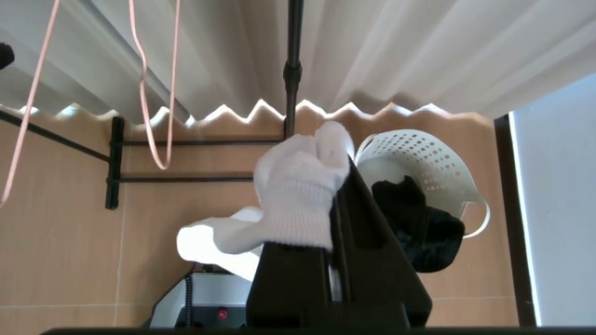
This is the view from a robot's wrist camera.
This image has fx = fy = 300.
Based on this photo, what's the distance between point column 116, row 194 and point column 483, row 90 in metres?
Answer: 1.56 m
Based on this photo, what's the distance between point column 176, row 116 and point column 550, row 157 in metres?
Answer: 1.49 m
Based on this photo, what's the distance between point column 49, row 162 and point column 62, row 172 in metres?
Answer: 0.08 m
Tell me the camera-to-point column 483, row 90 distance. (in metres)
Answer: 1.16 m
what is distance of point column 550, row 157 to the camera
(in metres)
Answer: 1.14 m
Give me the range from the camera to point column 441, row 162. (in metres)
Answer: 1.14 m
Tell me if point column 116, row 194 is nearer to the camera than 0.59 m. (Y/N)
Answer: N
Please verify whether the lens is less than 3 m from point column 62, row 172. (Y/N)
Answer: Y
